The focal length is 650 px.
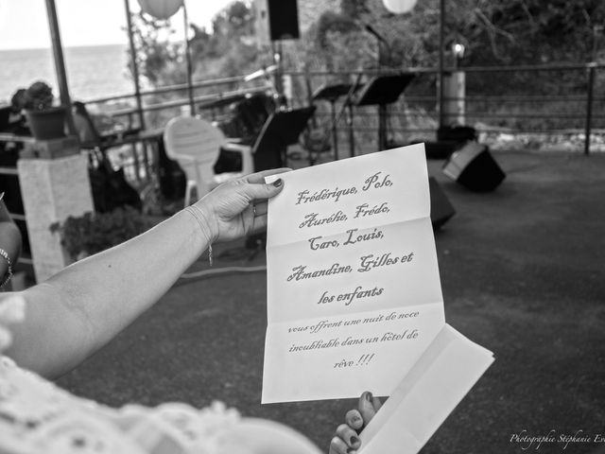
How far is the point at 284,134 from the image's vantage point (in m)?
4.99

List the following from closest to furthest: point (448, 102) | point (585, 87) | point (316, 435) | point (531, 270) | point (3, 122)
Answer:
1. point (316, 435)
2. point (531, 270)
3. point (3, 122)
4. point (448, 102)
5. point (585, 87)

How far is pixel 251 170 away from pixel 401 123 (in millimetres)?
6863

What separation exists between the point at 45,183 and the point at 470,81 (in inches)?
560

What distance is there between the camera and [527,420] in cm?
250

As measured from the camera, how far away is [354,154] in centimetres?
817

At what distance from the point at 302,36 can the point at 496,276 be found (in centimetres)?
1433

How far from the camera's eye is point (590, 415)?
98.5 inches

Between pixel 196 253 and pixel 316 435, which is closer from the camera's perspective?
pixel 196 253

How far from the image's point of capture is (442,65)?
837cm

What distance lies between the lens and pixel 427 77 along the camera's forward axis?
15609 mm

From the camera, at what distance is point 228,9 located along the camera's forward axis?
23.2 metres

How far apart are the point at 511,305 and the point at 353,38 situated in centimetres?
1403

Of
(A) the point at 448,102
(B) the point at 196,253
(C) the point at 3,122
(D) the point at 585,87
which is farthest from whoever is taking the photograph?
(D) the point at 585,87

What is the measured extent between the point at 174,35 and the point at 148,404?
1435 cm

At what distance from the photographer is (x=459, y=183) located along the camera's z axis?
21.3 ft

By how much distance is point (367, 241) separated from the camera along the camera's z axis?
1017 mm

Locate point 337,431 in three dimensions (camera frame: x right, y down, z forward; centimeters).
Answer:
(6, 33, 104)

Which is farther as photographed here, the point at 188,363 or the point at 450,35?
the point at 450,35

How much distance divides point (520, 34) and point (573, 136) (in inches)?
213

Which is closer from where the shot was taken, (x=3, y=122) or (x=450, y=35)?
(x=3, y=122)

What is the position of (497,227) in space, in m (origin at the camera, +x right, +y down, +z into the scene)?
(1.53, 0.00, 5.12)

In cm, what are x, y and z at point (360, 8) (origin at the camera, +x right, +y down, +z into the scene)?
(151, -568, 1702)
